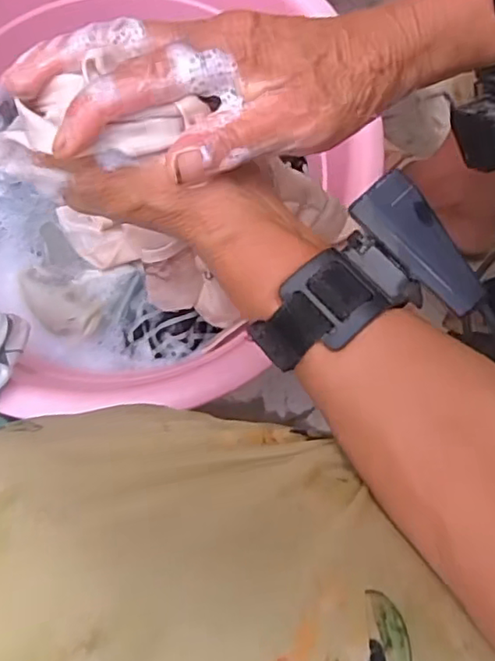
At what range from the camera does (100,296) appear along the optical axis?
0.60 meters

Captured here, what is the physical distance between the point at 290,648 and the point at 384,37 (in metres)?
0.23

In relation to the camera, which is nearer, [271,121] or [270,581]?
[270,581]

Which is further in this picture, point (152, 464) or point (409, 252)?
point (409, 252)

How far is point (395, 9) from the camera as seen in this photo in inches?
10.10

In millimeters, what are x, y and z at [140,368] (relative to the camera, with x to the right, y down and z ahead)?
(-107, 37, 583)

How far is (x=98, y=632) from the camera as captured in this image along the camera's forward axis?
0.501ft

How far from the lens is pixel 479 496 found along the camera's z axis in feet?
0.72

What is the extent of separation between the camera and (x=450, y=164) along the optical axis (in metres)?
0.58

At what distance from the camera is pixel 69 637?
0.489 feet

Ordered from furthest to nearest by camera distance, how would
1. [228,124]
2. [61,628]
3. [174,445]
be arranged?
[228,124], [174,445], [61,628]

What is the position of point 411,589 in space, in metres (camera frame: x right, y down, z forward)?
(0.056, 0.088, 0.216)

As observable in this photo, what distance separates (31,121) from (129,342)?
0.36 metres

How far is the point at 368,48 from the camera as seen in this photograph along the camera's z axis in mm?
245

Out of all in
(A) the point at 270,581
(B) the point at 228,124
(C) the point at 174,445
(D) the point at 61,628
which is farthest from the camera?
(B) the point at 228,124

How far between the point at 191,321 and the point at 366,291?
358 millimetres

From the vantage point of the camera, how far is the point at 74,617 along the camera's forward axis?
15.1 cm

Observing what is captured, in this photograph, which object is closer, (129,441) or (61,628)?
(61,628)

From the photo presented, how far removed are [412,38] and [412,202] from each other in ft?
0.23

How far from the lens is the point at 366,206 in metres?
0.26

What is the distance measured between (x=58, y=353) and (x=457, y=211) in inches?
16.69

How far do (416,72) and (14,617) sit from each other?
25.4 centimetres

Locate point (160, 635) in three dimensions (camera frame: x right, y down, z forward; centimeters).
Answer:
(-2.3, 7.9, 15.9)
